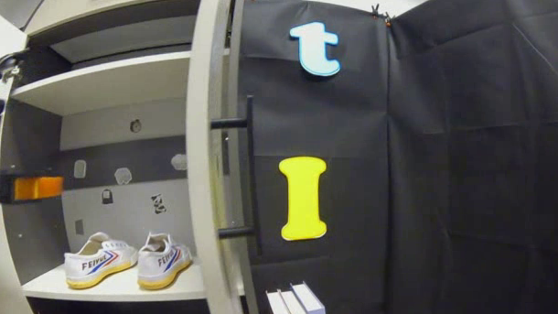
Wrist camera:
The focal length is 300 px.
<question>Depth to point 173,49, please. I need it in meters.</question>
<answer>roughly 0.739 m</answer>
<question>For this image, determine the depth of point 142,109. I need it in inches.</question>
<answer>roughly 27.9 in</answer>
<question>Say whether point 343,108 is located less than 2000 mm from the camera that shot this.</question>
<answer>yes</answer>
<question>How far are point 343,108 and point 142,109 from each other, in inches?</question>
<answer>roughly 26.4 in</answer>
